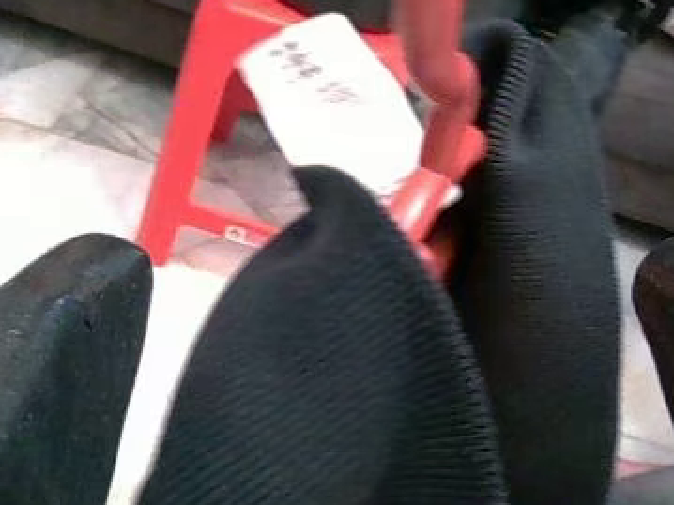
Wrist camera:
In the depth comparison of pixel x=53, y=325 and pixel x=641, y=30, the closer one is pixel x=53, y=325.
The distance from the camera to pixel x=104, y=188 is 44.1 in.
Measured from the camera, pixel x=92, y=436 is 3.2 in away.
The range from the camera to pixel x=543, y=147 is 5.4 in.
